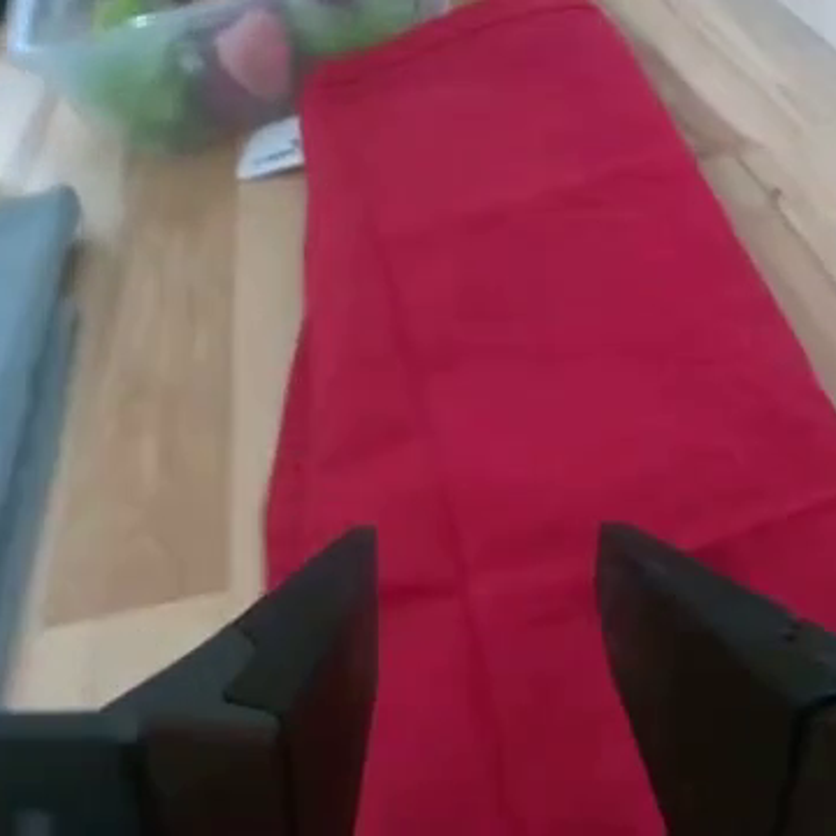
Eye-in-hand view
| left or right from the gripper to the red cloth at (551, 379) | Right |
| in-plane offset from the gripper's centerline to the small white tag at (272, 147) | Left: 6.6 cm / up: 5.3 cm |
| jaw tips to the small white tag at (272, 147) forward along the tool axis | 20.8 cm |
